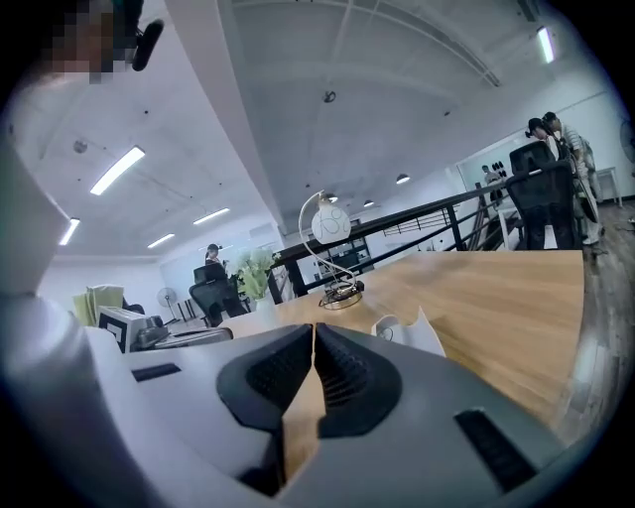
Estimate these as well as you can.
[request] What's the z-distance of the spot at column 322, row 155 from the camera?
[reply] 143.6 inches.
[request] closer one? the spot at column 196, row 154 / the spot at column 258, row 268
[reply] The spot at column 258, row 268.
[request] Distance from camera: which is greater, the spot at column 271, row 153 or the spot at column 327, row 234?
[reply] The spot at column 271, row 153.
